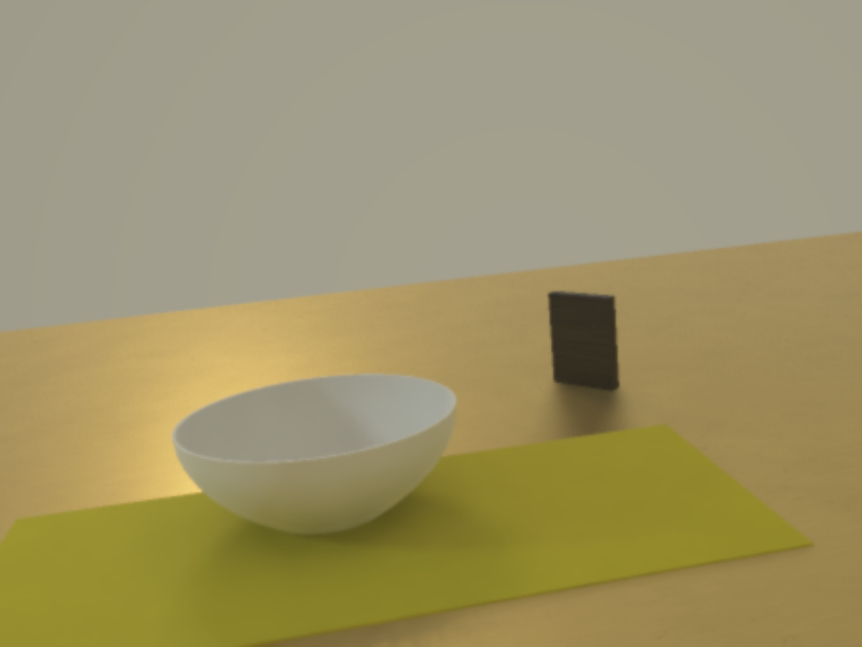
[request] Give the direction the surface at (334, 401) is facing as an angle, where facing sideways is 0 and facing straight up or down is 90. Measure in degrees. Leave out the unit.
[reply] 21
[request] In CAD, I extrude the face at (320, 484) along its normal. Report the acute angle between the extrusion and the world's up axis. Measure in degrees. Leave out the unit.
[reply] 70
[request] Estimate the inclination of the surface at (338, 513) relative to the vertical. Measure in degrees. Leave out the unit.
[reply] 45
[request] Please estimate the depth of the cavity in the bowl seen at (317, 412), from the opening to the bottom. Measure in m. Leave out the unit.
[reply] 0.053
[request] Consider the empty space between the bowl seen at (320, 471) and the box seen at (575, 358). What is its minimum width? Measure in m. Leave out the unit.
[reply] 0.193
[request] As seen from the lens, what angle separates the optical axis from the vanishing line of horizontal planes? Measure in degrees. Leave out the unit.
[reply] 12
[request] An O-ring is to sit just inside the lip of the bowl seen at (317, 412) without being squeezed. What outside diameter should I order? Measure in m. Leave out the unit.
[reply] 0.154
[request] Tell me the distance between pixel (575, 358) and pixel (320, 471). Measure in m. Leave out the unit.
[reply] 0.332
